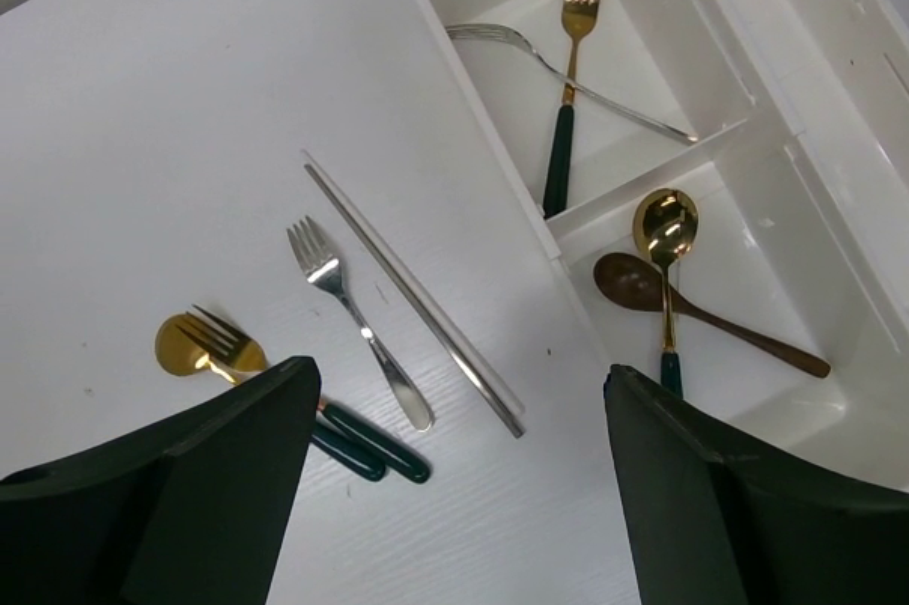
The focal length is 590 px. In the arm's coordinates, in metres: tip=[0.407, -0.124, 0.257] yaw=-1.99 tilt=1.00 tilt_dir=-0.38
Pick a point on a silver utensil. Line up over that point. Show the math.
Silver utensil: at (459, 348)
Where the gripper would land: (496, 376)
Gap right in the picture ≈ -0.025 m
Gap up in the picture ≈ 0.019 m
Picture right, in the arm's axes = (cos(yaw), sin(yaw)) = (cos(-1.99), sin(-1.99)) = (-0.407, -0.913)
Picture up, in the arm's axes = (-sin(yaw), cos(yaw)) = (0.913, -0.407)
Move = gap right × picture right + gap up × picture up = -0.025 × (-0.407, -0.913) + 0.019 × (0.913, -0.407) = (0.028, 0.015) m
New position = tip + move = (0.407, -0.124) + (0.028, 0.015) = (0.435, -0.109) m
Distance to move = √(0.028² + 0.015²) = 0.032 m
Lined up already (within 0.02 m)? 0.032 ≥ 0.02, so no
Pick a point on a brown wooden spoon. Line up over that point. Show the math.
Brown wooden spoon: at (626, 279)
Where the gripper would land: (496, 376)
Gap right in the picture ≈ 0.081 m
Gap up in the picture ≈ 0.060 m
Picture right, in the arm's axes = (cos(yaw), sin(yaw)) = (cos(-1.99), sin(-1.99)) = (-0.407, -0.913)
Picture up, in the arm's axes = (-sin(yaw), cos(yaw)) = (0.913, -0.407)
Move = gap right × picture right + gap up × picture up = 0.081 × (-0.407, -0.913) + 0.060 × (0.913, -0.407) = (0.022, -0.098) m
New position = tip + move = (0.407, -0.124) + (0.022, -0.098) = (0.429, -0.222) m
Distance to move = √(0.022² + (-0.098)²) = 0.100 m
Lined up already (within 0.02 m)? 0.100 ≥ 0.02, so no
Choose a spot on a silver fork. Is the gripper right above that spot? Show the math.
Silver fork: at (319, 264)
Where the gripper would land: (496, 376)
Gap right in the picture ≈ -0.118 m
Gap up in the picture ≈ 0.072 m
Picture right, in the arm's axes = (cos(yaw), sin(yaw)) = (cos(-1.99), sin(-1.99)) = (-0.407, -0.913)
Picture up, in the arm's axes = (-sin(yaw), cos(yaw)) = (0.913, -0.407)
Move = gap right × picture right + gap up × picture up = -0.118 × (-0.407, -0.913) + 0.072 × (0.913, -0.407) = (0.114, 0.078) m
New position = tip + move = (0.407, -0.124) + (0.114, 0.078) = (0.521, -0.046) m
Distance to move = √(0.114² + 0.078²) = 0.138 m
Lined up (within 0.02 m)? 0.138 ≥ 0.02, so no
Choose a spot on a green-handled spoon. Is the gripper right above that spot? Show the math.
Green-handled spoon: at (667, 215)
Where the gripper would land: (496, 376)
Gap right in the picture ≈ 0.101 m
Gap up in the picture ≈ 0.094 m
Picture right, in the arm's axes = (cos(yaw), sin(yaw)) = (cos(-1.99), sin(-1.99)) = (-0.407, -0.913)
Picture up, in the arm's axes = (-sin(yaw), cos(yaw)) = (0.913, -0.407)
Move = gap right × picture right + gap up × picture up = 0.101 × (-0.407, -0.913) + 0.094 × (0.913, -0.407) = (0.045, -0.130) m
New position = tip + move = (0.407, -0.124) + (0.045, -0.130) = (0.452, -0.254) m
Distance to move = √(0.045² + (-0.130)²) = 0.138 m
Lined up (within 0.02 m)? 0.138 ≥ 0.02, so no
